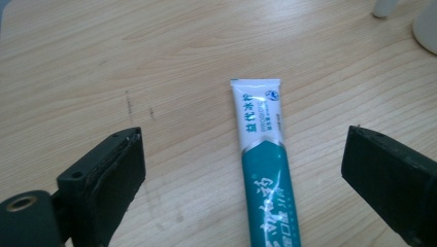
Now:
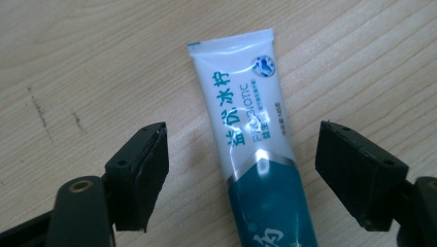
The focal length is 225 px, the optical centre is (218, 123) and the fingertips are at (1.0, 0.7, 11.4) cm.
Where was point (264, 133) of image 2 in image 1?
[268, 127]
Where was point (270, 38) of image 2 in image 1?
[278, 84]
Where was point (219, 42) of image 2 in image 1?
[248, 81]
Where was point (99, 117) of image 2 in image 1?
[166, 113]
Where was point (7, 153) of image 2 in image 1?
[100, 126]
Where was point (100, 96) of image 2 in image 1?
[170, 101]
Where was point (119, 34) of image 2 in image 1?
[189, 71]
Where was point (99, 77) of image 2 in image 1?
[171, 91]
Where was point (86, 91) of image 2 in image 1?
[161, 97]
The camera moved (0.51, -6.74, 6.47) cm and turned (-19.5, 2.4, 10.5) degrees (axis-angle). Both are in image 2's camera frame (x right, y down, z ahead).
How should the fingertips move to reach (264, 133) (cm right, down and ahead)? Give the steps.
Match in image 1: (268, 127)
Lens distortion: small
With the camera's turn undone = (268, 127) rotated by (19.5, -2.4, -10.5) degrees = (253, 39)
Parallax in y = 39 − 133 = -94 px
Pixels from centre = 39 − 123 = -84 px
Depth = (focal length × move down − pixels from centre × move ahead) ÷ parallax = (225 × (-6.74) − (-84) × 6.47) ÷ (-94) = (-1516.5 − (-543.48)) ÷ (-94) = -973.02 ÷ (-94) = 10.4 cm
Right of the camera = (x − centre x) × depth ÷ focal length = (264 − 218) × 10.4 ÷ 225 = 2.1 cm
Down from the camera = (y − centre y) × depth ÷ focal length = (133 − 123) × 10.4 ÷ 225 = 0.5 cm
Offset = (right, down, depth) − fingertips = (2.1, 0.5, 10.4) − (1.0, 0.7, 11.4) = (1.1, -0.2, -1.0) cm
Is that point where the fingertips would close? yes
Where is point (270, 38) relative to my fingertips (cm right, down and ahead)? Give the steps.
Match in image 1: (278, 84)
Lens distortion: small
With the camera's turn undone = (278, 84) rotated by (19.5, -2.4, -10.5) degrees = (259, -14)
Parallax in y = -14 − 38 = -52 px
Pixels from centre = -14 − 123 = -137 px
Depth = (focal length × move down − pixels from centre × move ahead) ÷ parallax = (225 × (-6.74) − (-137) × 6.47) ÷ (-52) = (-1516.5 − (-886.39)) ÷ (-52) = -630.11 ÷ (-52) = 12.1 cm
Right of the camera = (x − centre x) × depth ÷ focal length = (270 − 218) × 12.1 ÷ 225 = 2.8 cm
Down from the camera = (y − centre y) × depth ÷ focal length = (38 − 123) × 12.1 ÷ 225 = -4.6 cm
Offset = (right, down, depth) − fingertips = (2.8, -4.6, 12.1) − (1.0, 0.7, 11.4) = (1.8, -5.3, 0.7) cm
Is that point where the fingertips would close? no
